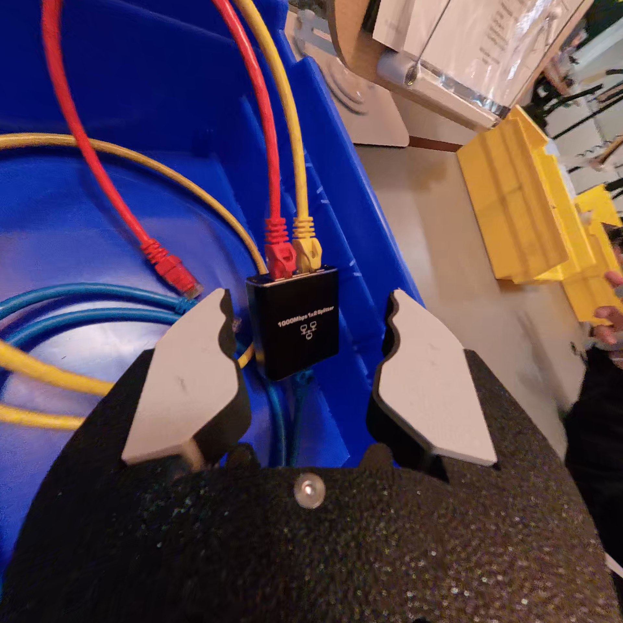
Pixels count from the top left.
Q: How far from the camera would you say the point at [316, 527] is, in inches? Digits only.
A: 1.7
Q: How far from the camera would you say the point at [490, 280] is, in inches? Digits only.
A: 18.0
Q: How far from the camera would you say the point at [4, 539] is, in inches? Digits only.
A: 4.2
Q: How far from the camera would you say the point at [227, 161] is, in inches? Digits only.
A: 7.8
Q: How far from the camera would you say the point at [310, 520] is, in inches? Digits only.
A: 1.8
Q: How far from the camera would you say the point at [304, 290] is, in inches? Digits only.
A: 5.5
